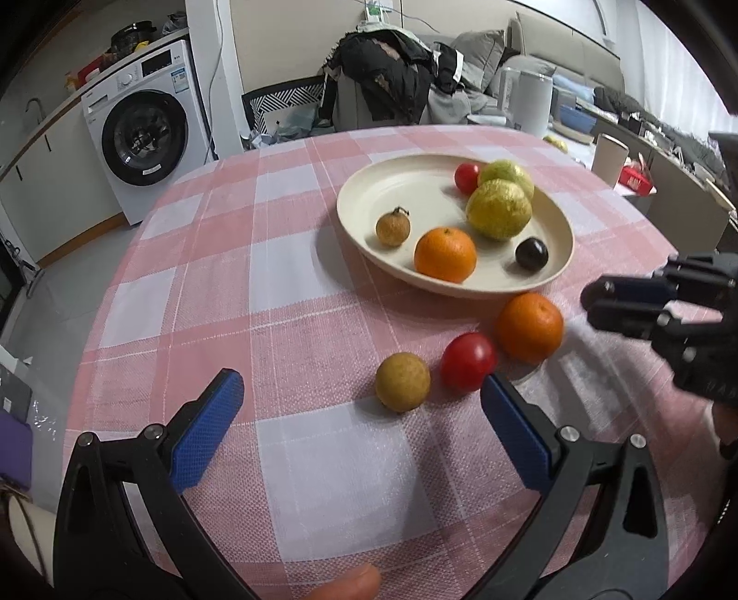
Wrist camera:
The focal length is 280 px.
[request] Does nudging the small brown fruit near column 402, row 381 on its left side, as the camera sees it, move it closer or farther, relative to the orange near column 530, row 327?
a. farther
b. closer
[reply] b
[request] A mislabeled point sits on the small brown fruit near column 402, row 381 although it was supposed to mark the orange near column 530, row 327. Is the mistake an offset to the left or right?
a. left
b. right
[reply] a
